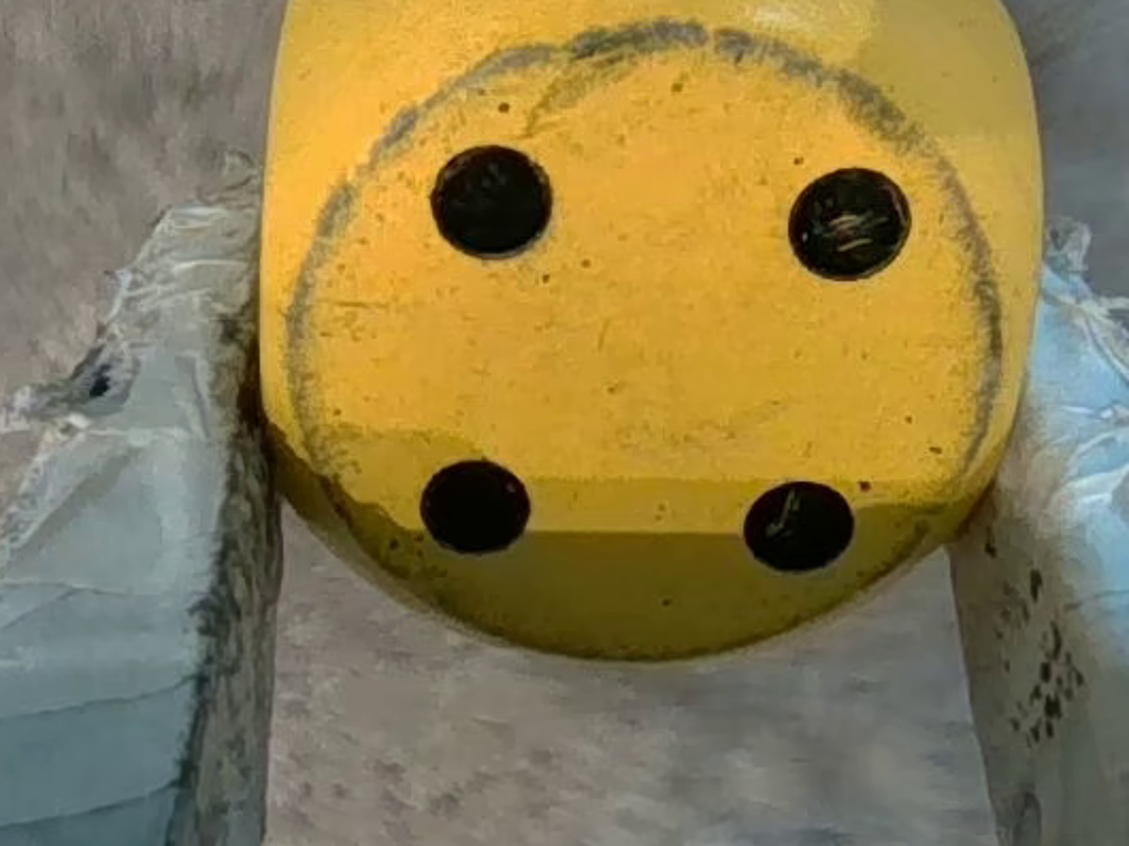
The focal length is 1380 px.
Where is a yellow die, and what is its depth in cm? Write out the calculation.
Pixel: (657, 135)
Opposite edges: (260, 254), (1037, 289)
Apparent span = sqrt((1037 - 260)^2 + (289 - 254)^2) = 778 px
Actual span: about 5.3 cm
Distance = focal length * actual span / apparent span = 1380 * 5.3 / 778 = 9.4 cm
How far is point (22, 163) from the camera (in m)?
0.147
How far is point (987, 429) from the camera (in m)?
0.097
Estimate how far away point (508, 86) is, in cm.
8.9
